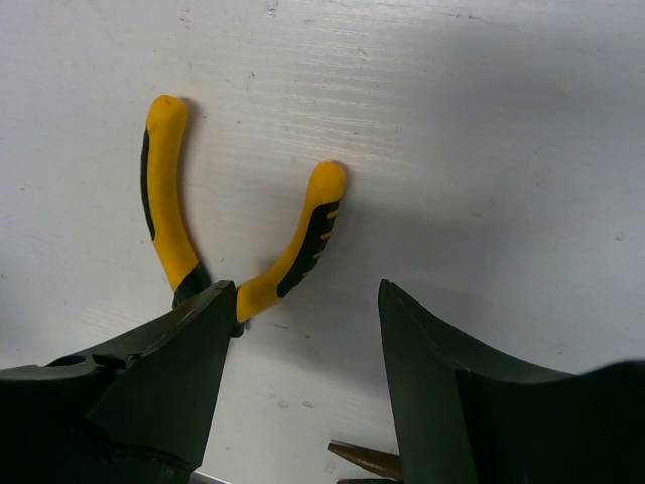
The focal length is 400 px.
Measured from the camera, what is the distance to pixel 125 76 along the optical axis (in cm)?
14.3

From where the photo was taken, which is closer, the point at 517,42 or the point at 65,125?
the point at 517,42

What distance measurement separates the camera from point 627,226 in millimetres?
122

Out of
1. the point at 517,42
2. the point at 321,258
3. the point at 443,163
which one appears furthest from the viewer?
the point at 321,258

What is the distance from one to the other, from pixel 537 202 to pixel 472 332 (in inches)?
2.28

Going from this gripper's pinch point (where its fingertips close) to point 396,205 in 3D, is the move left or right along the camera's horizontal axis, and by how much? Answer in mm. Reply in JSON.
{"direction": "right", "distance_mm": 32}

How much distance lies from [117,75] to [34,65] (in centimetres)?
3.7

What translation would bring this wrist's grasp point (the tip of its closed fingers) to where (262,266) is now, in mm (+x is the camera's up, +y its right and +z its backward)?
(9, -19, -19)

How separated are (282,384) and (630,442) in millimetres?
184

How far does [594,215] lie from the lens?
123 millimetres

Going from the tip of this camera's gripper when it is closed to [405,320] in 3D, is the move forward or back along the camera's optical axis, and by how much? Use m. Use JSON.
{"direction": "back", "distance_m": 0.044}

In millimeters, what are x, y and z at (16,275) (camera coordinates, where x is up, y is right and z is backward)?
(-16, -173, -220)

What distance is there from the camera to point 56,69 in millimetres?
149

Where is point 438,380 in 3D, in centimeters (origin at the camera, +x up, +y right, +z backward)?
(-2.5, 2.2, -7.6)

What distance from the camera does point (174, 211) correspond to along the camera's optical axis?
158 millimetres

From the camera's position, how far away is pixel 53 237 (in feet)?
0.642

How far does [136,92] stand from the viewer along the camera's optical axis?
14.5 centimetres

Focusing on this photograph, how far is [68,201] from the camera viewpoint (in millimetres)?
181

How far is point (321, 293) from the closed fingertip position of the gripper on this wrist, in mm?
19

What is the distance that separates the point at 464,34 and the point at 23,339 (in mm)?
297

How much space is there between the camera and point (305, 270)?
0.147 m

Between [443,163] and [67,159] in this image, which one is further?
[67,159]

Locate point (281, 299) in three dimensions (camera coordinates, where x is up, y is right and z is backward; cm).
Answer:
(-2.3, -1.8, -17.5)

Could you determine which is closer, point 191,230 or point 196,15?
point 196,15

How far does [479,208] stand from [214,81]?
3.94 inches

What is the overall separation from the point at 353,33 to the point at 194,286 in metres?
0.116

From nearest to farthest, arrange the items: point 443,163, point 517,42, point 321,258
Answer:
point 517,42
point 443,163
point 321,258
